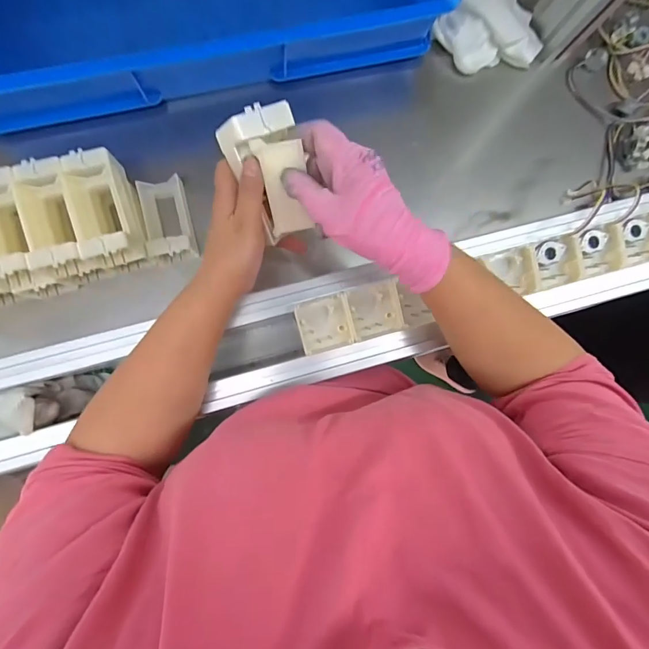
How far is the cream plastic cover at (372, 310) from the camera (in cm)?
39.7
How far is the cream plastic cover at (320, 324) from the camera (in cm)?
39.5
